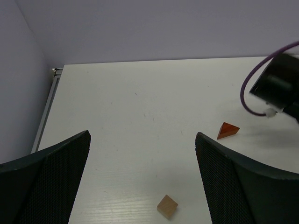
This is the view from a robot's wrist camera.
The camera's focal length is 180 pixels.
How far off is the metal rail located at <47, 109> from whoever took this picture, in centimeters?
55.1 cm

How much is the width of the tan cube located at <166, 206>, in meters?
0.032 m

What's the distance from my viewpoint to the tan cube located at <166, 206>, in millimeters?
356 mm

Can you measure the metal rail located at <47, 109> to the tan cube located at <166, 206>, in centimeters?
43.9 cm

